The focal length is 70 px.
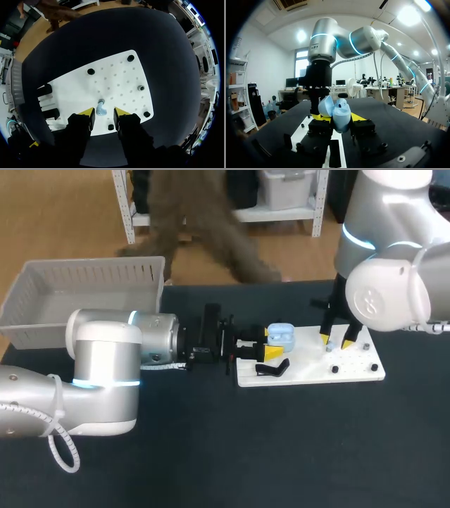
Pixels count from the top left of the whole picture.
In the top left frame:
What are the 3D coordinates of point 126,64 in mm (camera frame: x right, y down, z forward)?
(37, -34, 141)

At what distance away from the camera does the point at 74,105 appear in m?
0.144

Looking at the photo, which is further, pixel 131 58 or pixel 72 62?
pixel 72 62

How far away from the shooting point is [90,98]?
0.143 m

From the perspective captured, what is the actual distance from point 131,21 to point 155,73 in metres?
0.157

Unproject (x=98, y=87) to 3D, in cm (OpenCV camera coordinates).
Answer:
(-1.8, 1.1, 14.3)

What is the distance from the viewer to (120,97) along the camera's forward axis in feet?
0.459

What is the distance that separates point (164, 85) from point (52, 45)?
0.328 metres

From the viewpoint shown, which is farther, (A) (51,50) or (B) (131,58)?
(A) (51,50)

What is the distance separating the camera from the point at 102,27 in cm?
15.2

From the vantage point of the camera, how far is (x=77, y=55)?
0.501 ft

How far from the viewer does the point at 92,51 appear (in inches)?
5.94

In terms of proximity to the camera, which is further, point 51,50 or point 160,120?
point 51,50

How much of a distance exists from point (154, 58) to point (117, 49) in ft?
0.295

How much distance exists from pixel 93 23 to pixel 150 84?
21.2cm

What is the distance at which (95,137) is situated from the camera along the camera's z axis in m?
0.145

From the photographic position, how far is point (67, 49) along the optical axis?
0.509ft

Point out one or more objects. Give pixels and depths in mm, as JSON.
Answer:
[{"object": "white board", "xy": [119, 80], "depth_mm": 141}, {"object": "small blue earbud", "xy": [102, 108], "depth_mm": 110}]
